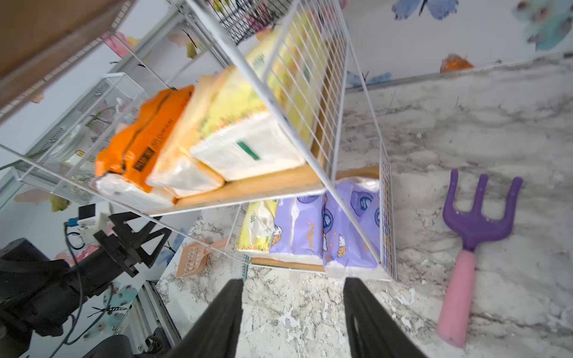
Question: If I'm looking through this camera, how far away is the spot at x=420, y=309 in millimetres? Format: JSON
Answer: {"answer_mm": 266}

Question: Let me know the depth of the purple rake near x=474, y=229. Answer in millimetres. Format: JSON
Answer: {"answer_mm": 268}

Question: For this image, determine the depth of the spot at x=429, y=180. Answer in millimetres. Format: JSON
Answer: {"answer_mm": 339}

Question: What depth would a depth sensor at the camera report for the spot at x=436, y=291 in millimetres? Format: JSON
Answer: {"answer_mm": 266}

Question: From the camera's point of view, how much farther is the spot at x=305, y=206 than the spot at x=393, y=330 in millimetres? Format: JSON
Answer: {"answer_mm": 297}

